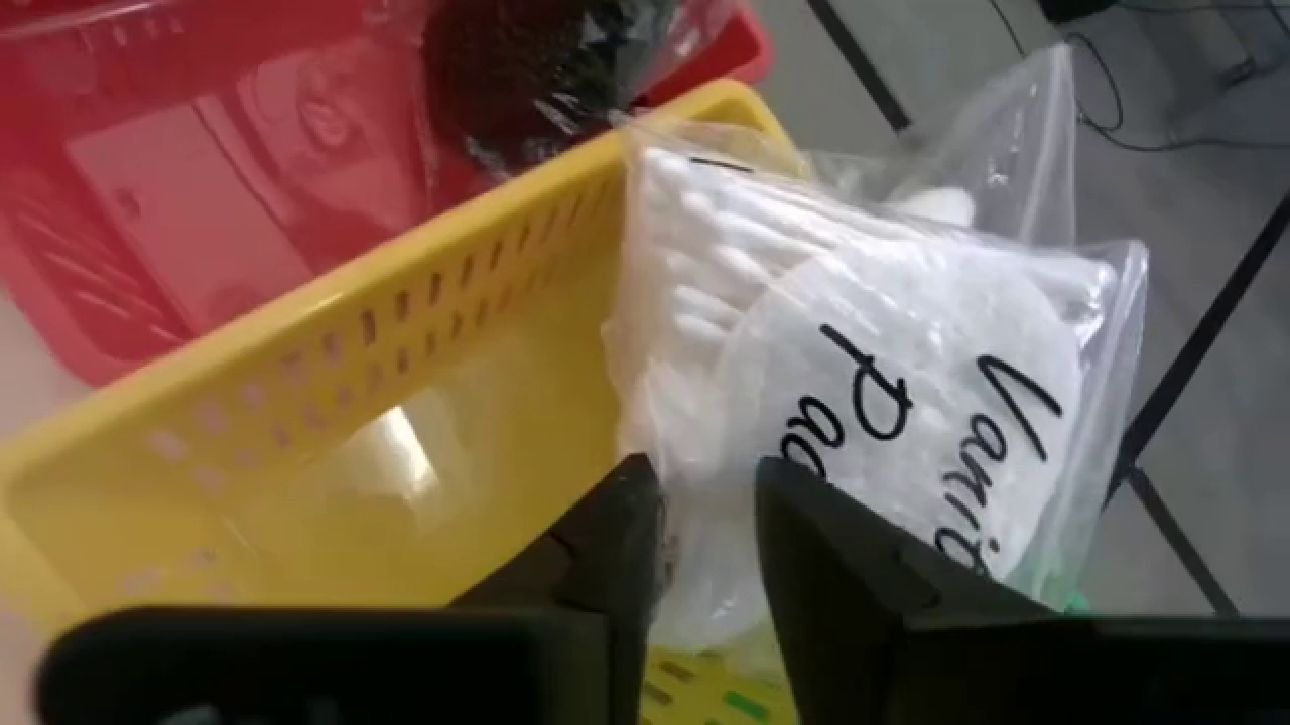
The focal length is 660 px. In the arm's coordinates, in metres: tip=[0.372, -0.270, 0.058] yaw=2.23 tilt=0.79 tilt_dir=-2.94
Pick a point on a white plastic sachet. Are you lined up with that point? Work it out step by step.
White plastic sachet: pixel (843, 339)
Going straight down, the gripper lands at: (708, 476)
Offset right in the picture: about 0.013 m
Offset up in the picture: about 0.019 m
Picture right, in the arm's axes = (cos(yaw), sin(yaw)) = (cos(2.23), sin(2.23)) = (-0.612, 0.790)
Picture up, in the arm's axes = (-sin(yaw), cos(yaw)) = (-0.790, -0.612)
Move = offset right * picture right + offset up * picture up = 0.013 * (-0.612, 0.790) + 0.019 * (-0.790, -0.612) = (-0.023, -0.001) m
Goal = tip + move = (0.372, -0.270) + (-0.023, -0.001) = (0.349, -0.271) m
Distance to move = sqrt((-0.023)^2 + (-0.001)^2) = 0.023 m
Lined up (within 0.02 m)? 0.023 >= 0.02, so no
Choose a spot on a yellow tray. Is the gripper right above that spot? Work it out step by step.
Yellow tray: pixel (325, 464)
Going straight down, the gripper lands at: (708, 476)
Offset right in the picture: about -0.060 m
Offset up in the picture: about 0.007 m
Picture right, in the arm's axes = (cos(yaw), sin(yaw)) = (cos(2.23), sin(2.23)) = (-0.612, 0.790)
Picture up, in the arm's axes = (-sin(yaw), cos(yaw)) = (-0.790, -0.612)
Move = offset right * picture right + offset up * picture up = -0.060 * (-0.612, 0.790) + 0.007 * (-0.790, -0.612) = (0.031, -0.052) m
Goal = tip + move = (0.372, -0.270) + (0.031, -0.052) = (0.403, -0.322) m
Distance to move = sqrt(0.031^2 + (-0.052)^2) = 0.061 m
Lined up (within 0.02 m)? 0.061 >= 0.02, so no
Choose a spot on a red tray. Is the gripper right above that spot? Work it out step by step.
Red tray: pixel (212, 170)
Going straight down, the gripper lands at: (708, 476)
Offset right in the picture: about -0.094 m
Offset up in the picture: about 0.074 m
Picture right, in the arm's axes = (cos(yaw), sin(yaw)) = (cos(2.23), sin(2.23)) = (-0.612, 0.790)
Picture up, in the arm's axes = (-sin(yaw), cos(yaw)) = (-0.790, -0.612)
Move = offset right * picture right + offset up * picture up = -0.094 * (-0.612, 0.790) + 0.074 * (-0.790, -0.612) = (-0.001, -0.120) m
Goal = tip + move = (0.372, -0.270) + (-0.001, -0.120) = (0.371, -0.390) m
Distance to move = sqrt((-0.001)^2 + (-0.120)^2) = 0.120 m
Lined up (within 0.02 m)? 0.120 >= 0.02, so no
